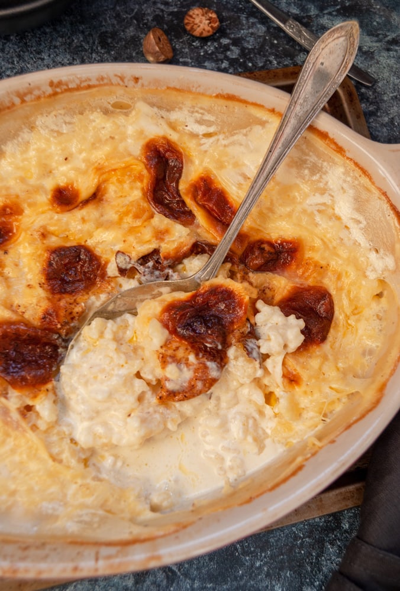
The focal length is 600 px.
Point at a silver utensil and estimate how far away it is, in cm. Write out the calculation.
Pixel: (284, 137)
Endpoints: (69, 347), (358, 26)
Size in pixels = sqrt((358 - 69)**2 + (347 - 26)**2) = 432 px
Actual size ~ 20.0 cm
Depth = focal length * actual size / size in pixels = 600 * 20.0 / 432 = 27.8 cm
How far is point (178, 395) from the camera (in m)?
0.286
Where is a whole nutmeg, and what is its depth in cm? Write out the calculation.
Pixel: (201, 22)
Endpoints: (183, 20), (219, 23)
Size in pixels = sqrt((219 - 183)**2 + (23 - 20)**2) = 36 px
Actual size ~ 2.0 cm
Depth = focal length * actual size / size in pixels = 600 * 2.0 / 36 = 33.3 cm
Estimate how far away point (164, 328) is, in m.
0.285
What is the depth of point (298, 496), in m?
0.269
